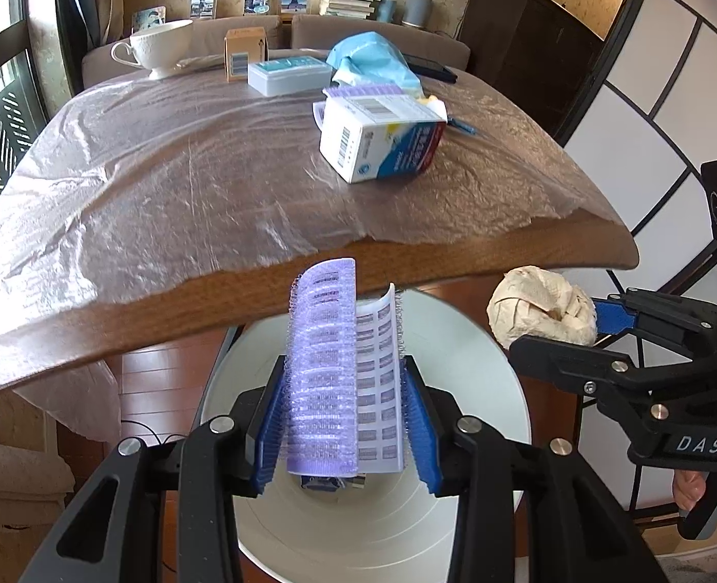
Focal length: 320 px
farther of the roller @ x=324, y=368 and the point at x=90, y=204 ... point at x=90, y=204
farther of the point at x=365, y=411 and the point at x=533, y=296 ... point at x=533, y=296
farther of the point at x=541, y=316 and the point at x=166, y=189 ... point at x=166, y=189
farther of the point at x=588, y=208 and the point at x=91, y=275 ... point at x=588, y=208
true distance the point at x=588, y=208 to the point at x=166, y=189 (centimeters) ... 38.1
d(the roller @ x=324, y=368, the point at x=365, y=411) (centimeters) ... 1.9
